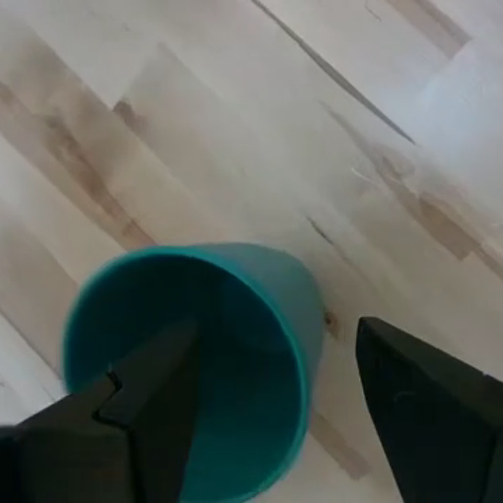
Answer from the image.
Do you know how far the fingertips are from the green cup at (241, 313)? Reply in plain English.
Distance from the fingertips to the green cup at (241, 313): 11.1 cm.
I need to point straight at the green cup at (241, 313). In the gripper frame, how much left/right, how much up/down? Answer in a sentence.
It's 1.0 cm left and 4.6 cm down.
